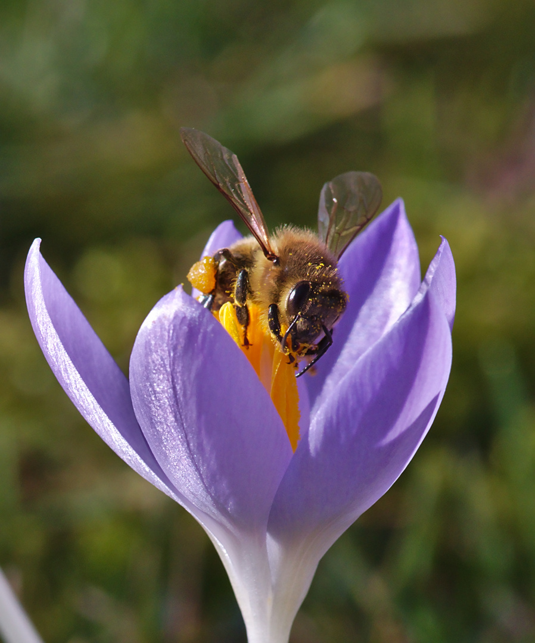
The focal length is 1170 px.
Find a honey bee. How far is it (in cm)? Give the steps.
Location: (285, 255)
Endpoints: (199, 131), (321, 355)
Apparent size = √((321 - 199)² + (355 - 131)²) = 255 px
Real size ≈ 1.5 cm
Depth = focal length · real size / apparent size = 1170 · 1.5 / 255 = 6.9 cm
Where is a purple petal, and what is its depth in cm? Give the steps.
Location: (366, 428)
Endpoints: (292, 540), (443, 312)
Apparent size = √((443 - 292)² + (540 - 312)²) = 273 px
Real size ≈ 1.3 cm
Depth = focal length · real size / apparent size = 1170 · 1.3 / 273 = 5.6 cm
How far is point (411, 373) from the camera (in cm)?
5.5
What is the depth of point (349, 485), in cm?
5.6
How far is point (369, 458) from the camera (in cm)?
5.6
